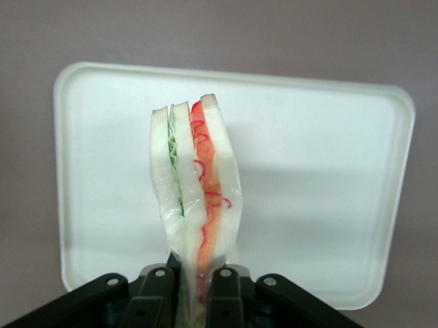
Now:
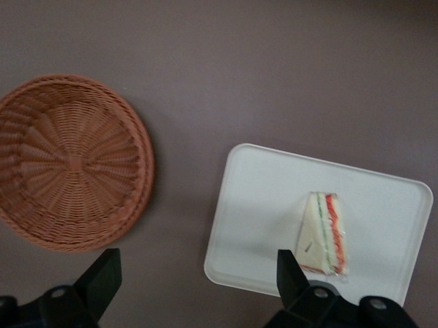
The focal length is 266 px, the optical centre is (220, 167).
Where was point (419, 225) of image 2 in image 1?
[396, 160]
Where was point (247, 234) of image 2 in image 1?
[123, 218]
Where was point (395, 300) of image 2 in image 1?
[370, 278]
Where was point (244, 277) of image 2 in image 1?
hidden
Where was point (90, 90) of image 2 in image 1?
out of view
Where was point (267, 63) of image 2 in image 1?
out of view
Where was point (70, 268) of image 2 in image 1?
out of view
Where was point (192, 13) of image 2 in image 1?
out of view
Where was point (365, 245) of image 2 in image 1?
[315, 206]
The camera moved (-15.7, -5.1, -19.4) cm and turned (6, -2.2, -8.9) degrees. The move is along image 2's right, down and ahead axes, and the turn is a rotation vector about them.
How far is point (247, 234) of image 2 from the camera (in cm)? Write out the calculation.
Same point in image 1: (123, 218)
Lens distortion: small
With the camera's turn undone = (123, 218) rotated by (-6, 2.2, 8.9) degrees = (123, 231)
Parallax in x = 123 - 247 = -124 px
Pixels from centre = 123 - 220 = -97 px
Depth = (focal length * move right - pixels from centre * move ahead) / parallax = (266 * (-15.7) - (-97) * (-19.4)) / (-124) = (-4176.2 - 1881.8) / (-124) = -6058 / (-124) = 48.9 cm
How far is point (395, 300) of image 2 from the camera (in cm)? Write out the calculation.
Same point in image 1: (370, 278)
Lens distortion: small
With the camera's turn undone = (370, 278) rotated by (-6, 2.2, 8.9) degrees = (370, 340)
Parallax in y = 340 - 300 = 40 px
Pixels from centre = 340 - 167 = 173 px
Depth = (focal length * move down - pixels from centre * move ahead) / parallax = (266 * (-5.1) - 173 * (-19.4)) / 40 = (-1356.6 - (-3356.2)) / 40 = 1999.6 / 40 = 50.0 cm
